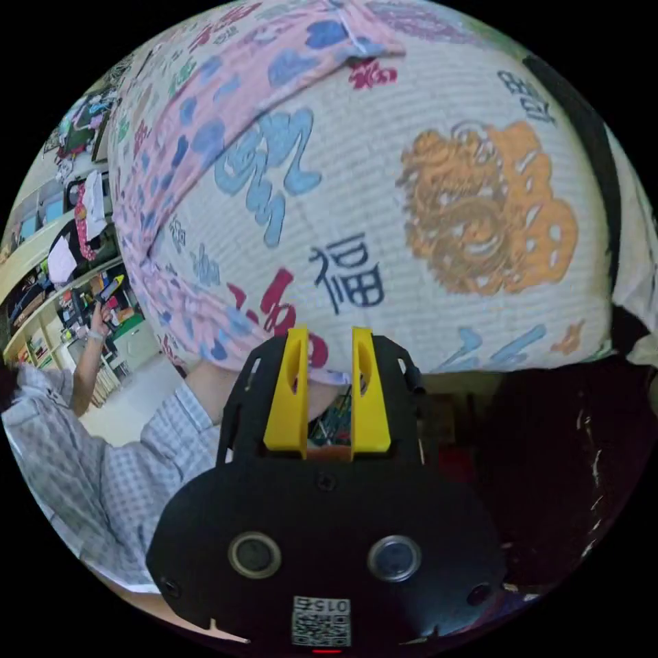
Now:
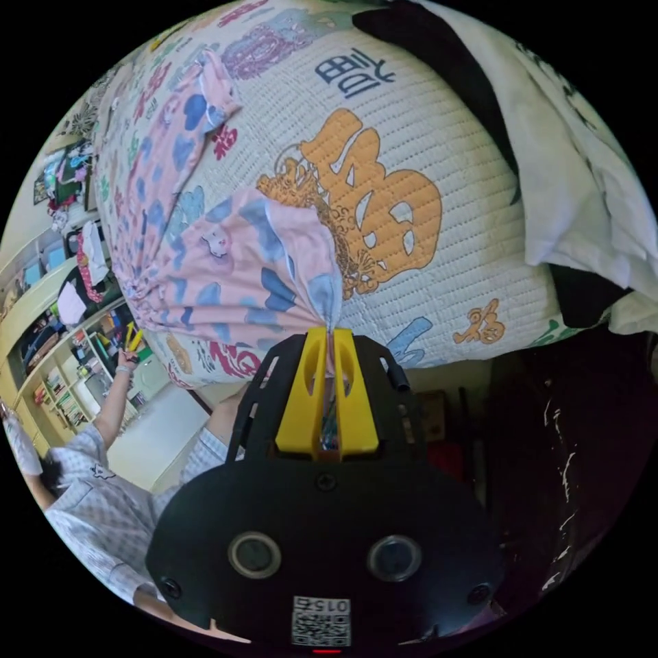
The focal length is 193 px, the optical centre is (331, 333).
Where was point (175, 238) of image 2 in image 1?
[231, 171]
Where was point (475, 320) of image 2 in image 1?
[568, 334]
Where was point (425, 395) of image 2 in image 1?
[436, 398]
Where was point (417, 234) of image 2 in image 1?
[560, 254]
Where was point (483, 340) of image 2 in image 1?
[564, 351]
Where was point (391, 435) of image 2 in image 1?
on the gripper
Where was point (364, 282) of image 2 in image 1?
[512, 282]
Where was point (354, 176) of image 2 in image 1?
[532, 184]
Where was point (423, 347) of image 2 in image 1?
[527, 352]
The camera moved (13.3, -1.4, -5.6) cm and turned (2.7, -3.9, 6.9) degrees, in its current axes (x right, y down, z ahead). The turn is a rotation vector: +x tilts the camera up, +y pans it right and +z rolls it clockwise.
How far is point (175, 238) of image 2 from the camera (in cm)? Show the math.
Same point in image 1: (231, 171)
Lens distortion: too large to triangulate
Depth ≈ 23.0 cm
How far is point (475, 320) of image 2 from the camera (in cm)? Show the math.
Same point in image 1: (568, 334)
Lens distortion: too large to triangulate
Depth ≈ 14.7 cm
